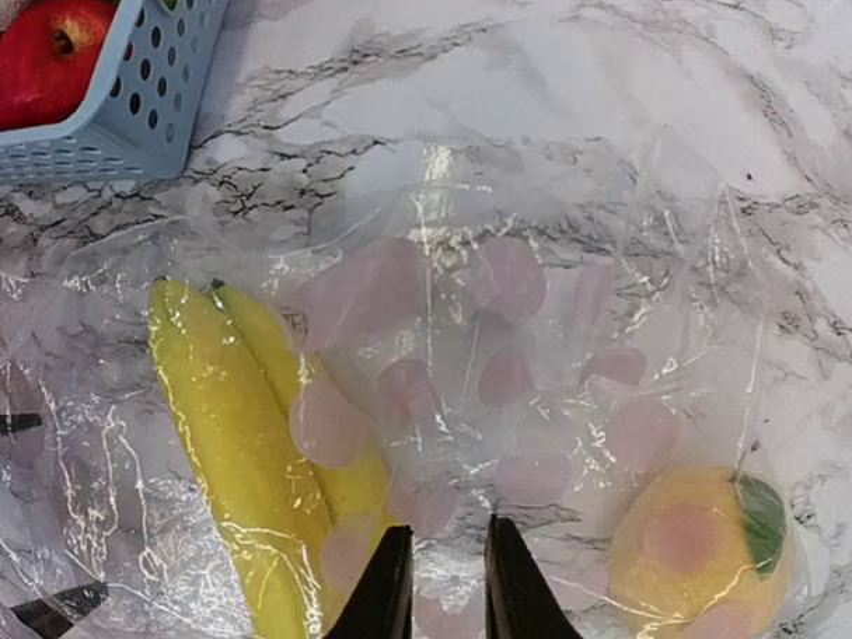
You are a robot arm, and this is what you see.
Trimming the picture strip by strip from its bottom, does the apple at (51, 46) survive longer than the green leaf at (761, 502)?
Yes
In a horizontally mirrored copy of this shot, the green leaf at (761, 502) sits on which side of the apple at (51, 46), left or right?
Left
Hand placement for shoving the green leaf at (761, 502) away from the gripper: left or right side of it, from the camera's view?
Left
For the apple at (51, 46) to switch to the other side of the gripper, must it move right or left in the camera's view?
Right
